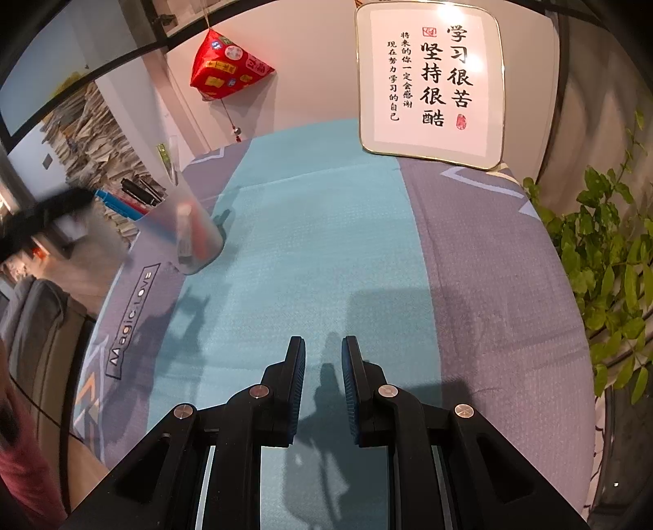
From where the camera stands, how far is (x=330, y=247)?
231 millimetres

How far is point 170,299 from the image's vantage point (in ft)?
0.794

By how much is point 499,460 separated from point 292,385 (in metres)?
0.073

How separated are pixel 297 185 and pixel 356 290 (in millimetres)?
170

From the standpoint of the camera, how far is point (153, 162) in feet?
2.088

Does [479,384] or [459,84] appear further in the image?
[459,84]

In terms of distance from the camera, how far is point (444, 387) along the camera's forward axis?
142 millimetres

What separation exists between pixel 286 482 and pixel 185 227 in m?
0.235

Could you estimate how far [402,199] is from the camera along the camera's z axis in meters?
0.247

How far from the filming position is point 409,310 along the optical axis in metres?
0.181

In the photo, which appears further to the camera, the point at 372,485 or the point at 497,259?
the point at 497,259

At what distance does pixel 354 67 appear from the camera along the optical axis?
0.433 metres

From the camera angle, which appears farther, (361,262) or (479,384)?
(361,262)

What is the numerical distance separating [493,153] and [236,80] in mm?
531

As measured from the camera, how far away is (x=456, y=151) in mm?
252

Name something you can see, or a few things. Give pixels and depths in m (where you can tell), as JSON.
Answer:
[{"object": "leafy plant", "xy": [612, 261]}, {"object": "red hanging ornament", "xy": [229, 67]}, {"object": "mat", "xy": [327, 228], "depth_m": 0.246}, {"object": "framed calligraphy board", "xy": [431, 82], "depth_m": 0.216}]

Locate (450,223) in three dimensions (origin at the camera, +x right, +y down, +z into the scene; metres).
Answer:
(0.121, -0.053, 0.216)

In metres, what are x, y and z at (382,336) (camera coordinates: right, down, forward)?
(0.041, 0.042, 0.174)
